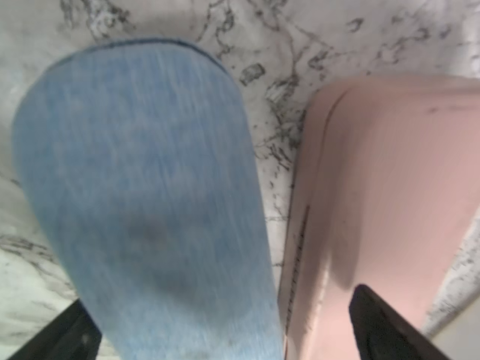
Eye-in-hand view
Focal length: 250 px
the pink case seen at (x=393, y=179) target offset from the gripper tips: 2.1 inches right, 1.8 inches up, 0.2 inches forward
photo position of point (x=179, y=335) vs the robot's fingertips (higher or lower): lower
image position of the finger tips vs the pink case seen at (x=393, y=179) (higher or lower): lower
